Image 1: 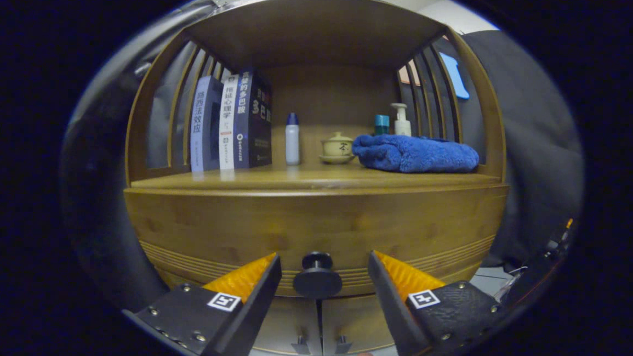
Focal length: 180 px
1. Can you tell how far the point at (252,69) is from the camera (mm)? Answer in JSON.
{"value_mm": 307}
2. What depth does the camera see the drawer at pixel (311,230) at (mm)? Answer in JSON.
{"value_mm": 143}
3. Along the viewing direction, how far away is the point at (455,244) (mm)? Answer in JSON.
{"value_mm": 149}
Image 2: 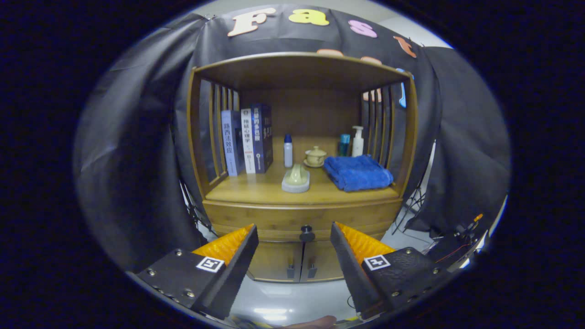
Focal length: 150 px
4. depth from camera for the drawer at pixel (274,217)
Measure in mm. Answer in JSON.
{"value_mm": 329}
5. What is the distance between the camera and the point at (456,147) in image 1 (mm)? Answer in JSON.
{"value_mm": 198}
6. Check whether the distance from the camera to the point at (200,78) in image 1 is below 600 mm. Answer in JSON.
{"value": true}
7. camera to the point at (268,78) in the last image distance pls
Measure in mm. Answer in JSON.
{"value_mm": 391}
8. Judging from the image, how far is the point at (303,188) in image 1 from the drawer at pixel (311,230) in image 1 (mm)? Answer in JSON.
{"value_mm": 41}
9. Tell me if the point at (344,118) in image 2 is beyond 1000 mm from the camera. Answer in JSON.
{"value": false}
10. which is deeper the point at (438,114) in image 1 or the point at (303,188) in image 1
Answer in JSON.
{"value": "point at (438,114) in image 1"}
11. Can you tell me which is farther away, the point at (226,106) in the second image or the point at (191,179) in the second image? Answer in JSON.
{"value": "point at (191,179) in the second image"}
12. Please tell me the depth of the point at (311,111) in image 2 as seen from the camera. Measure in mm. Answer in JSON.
{"value_mm": 577}
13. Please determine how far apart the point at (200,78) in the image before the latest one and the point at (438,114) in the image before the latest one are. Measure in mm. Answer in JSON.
{"value_mm": 533}
